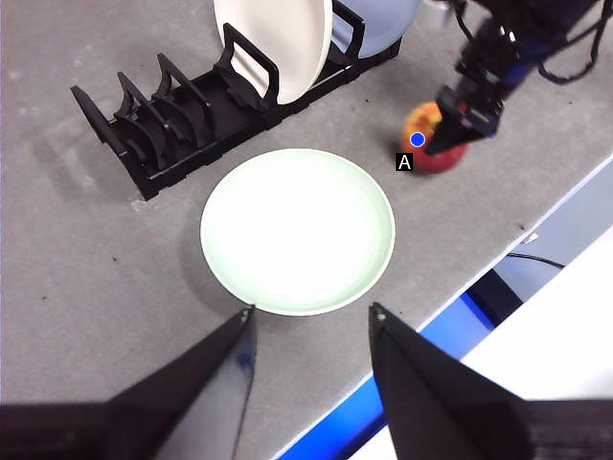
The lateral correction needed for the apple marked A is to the right.
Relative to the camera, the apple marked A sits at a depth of 48.5 cm.
